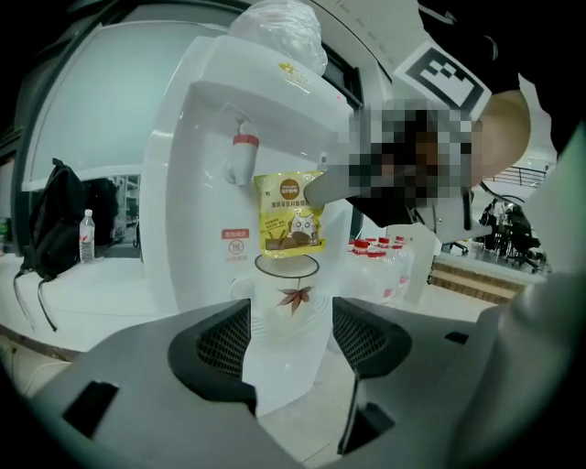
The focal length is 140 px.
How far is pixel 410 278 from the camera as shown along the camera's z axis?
866 millimetres

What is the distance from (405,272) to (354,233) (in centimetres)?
71.8

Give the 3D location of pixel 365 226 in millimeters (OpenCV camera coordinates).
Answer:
(743, -85, 1312)

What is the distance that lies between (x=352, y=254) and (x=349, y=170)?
0.58 m

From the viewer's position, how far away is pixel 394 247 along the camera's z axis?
746 mm

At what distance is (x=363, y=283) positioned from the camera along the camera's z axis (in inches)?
21.50

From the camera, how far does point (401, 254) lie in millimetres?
743

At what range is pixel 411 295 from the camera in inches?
33.80

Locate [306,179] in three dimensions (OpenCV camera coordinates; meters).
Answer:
(0.016, -0.065, 0.152)

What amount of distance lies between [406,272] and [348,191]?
3.505ft

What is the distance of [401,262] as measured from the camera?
0.72 m

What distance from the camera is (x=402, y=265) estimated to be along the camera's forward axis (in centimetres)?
73.0

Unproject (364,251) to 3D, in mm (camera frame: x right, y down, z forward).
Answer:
(344, 79, 615)

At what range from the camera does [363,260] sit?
57.5 cm

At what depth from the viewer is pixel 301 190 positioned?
15.5 centimetres
